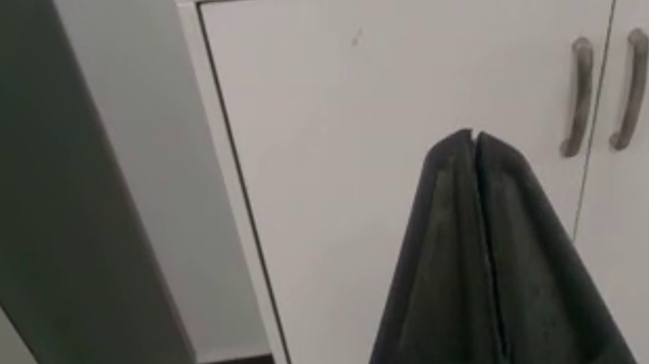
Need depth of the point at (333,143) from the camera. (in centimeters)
45.6 centimeters
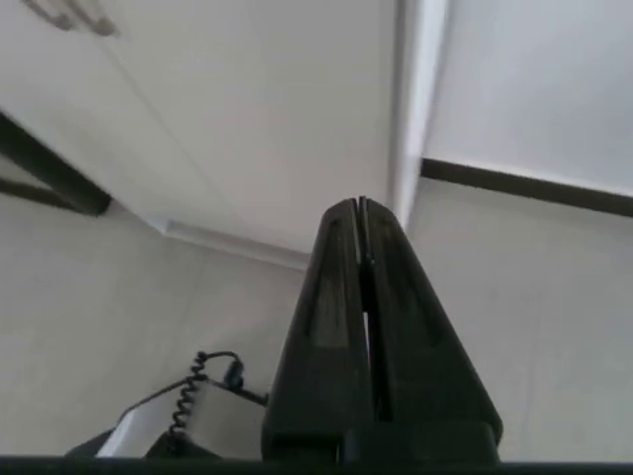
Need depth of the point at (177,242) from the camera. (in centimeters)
102.0 centimeters
